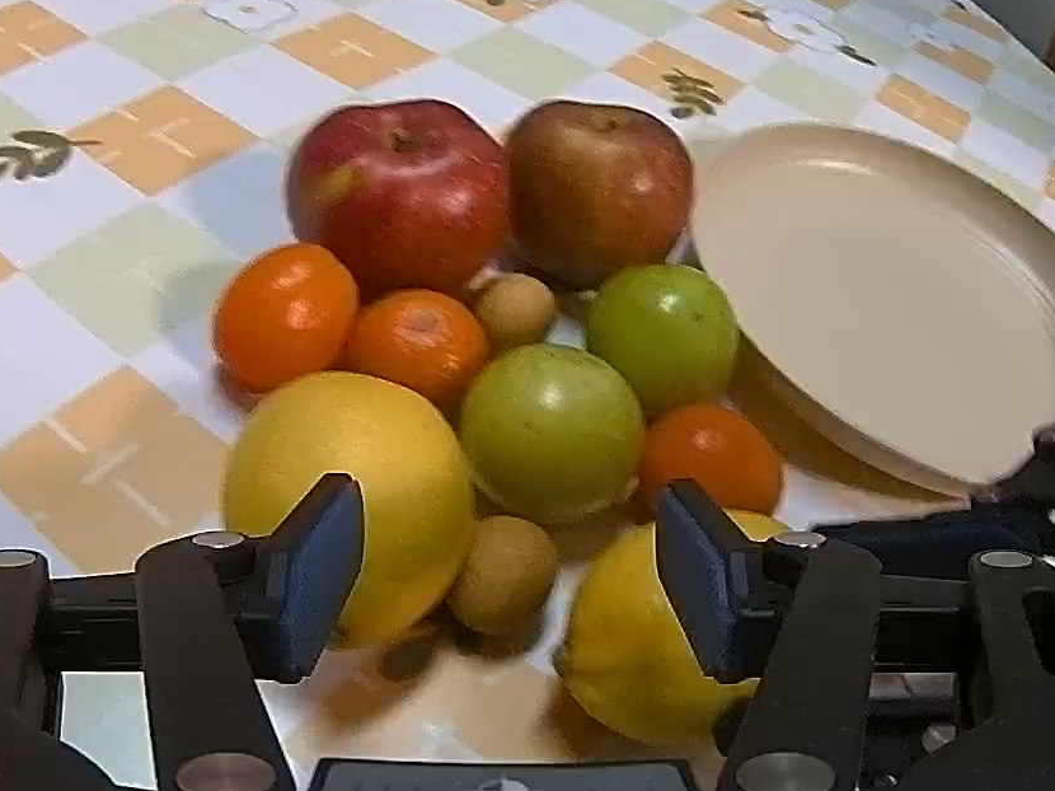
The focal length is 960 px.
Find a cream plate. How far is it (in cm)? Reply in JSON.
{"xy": [922, 317], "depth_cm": 34.8}
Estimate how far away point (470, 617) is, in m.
0.214
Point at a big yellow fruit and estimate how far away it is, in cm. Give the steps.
Pixel: (379, 433)
Edge pixels: (263, 402), (451, 584)
Apparent size = sqrt((451 - 263)^2 + (584 - 402)^2) = 262 px
Physical size ≈ 5.7 cm
Depth = focal length * physical size / apparent size = 960 * 5.7 / 262 = 20.9 cm
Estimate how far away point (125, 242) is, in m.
0.300
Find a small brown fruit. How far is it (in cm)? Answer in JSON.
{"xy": [512, 558], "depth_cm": 21.7}
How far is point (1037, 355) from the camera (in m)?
0.346
